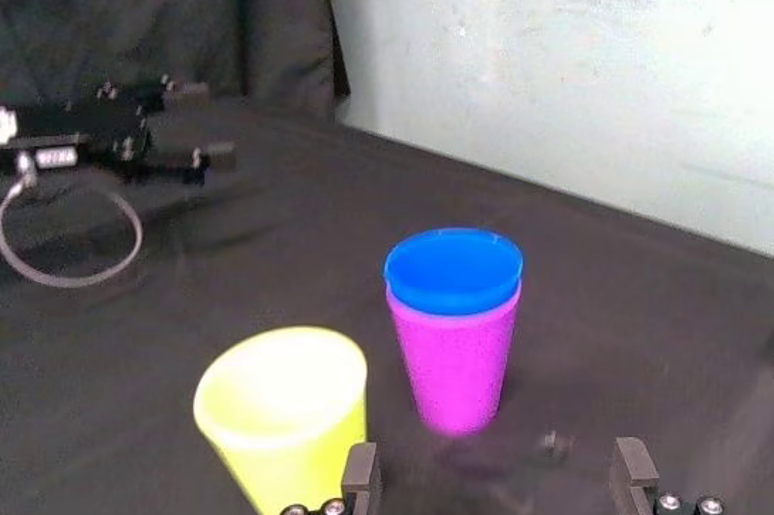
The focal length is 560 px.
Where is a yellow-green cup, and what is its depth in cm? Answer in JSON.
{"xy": [279, 403], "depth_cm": 24.2}
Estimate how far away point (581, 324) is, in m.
0.376
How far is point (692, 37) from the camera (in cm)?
64.2
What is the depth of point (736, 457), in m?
0.284
